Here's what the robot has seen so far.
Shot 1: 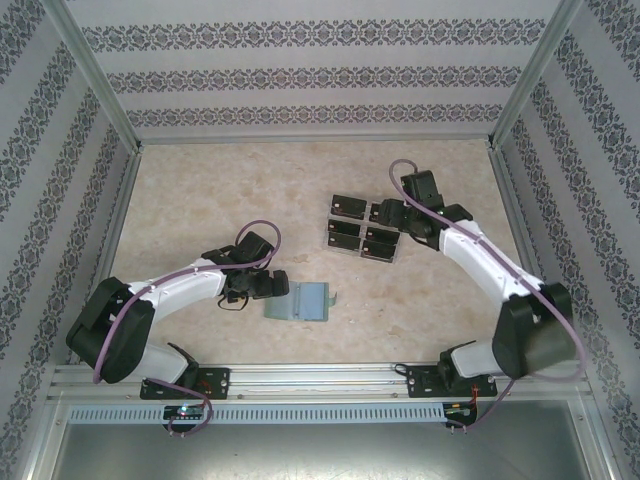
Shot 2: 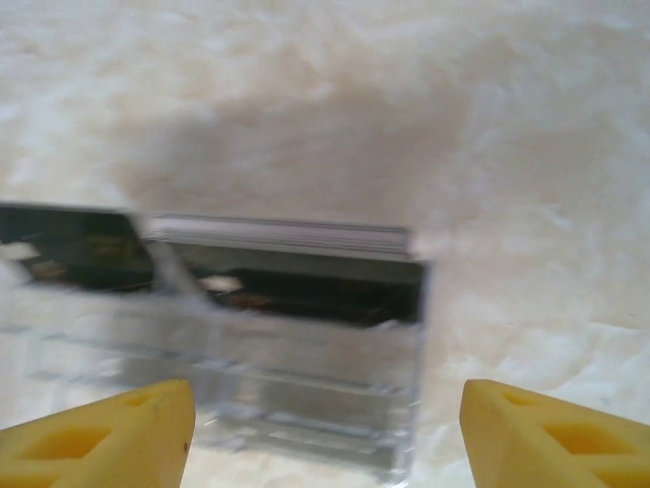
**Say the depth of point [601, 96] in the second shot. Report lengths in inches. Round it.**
Maybe 9 in.

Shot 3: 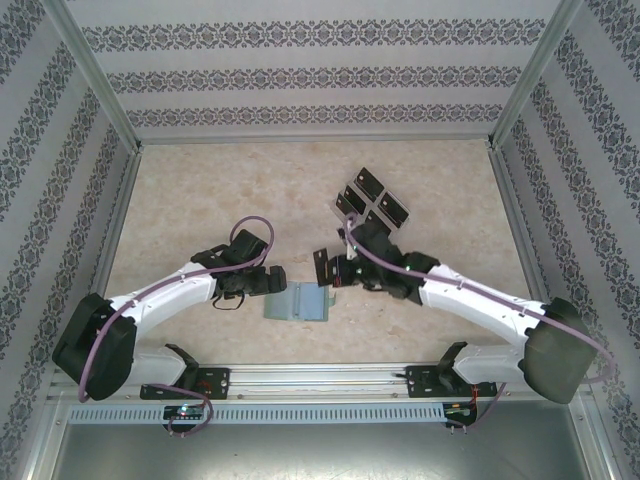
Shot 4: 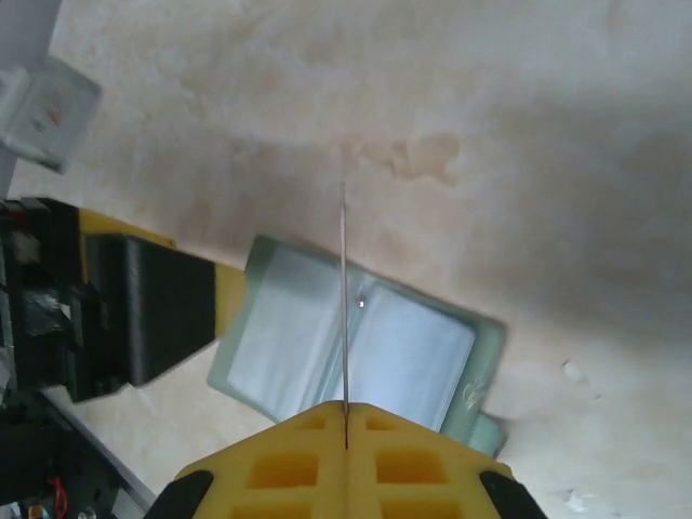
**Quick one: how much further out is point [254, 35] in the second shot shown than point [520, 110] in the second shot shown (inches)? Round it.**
Looks like 2 in.

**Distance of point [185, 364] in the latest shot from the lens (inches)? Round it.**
Roughly 12 in.

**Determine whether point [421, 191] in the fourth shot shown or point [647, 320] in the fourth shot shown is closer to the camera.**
That's point [647, 320] in the fourth shot shown.

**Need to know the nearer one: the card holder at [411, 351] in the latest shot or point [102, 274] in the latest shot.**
That's point [102, 274] in the latest shot.

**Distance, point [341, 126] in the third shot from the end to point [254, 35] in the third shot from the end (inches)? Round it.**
It comes to 4 in.

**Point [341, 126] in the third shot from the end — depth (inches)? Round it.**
About 10 in.

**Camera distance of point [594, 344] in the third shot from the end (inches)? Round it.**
8 in or so.

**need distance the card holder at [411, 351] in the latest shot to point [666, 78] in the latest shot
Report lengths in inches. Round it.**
Looks like 7 in.

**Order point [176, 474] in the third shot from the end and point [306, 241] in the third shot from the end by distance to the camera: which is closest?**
Pretty sure it's point [176, 474] in the third shot from the end.

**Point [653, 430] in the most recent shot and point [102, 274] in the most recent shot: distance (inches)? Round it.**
Straight line: 9 in.

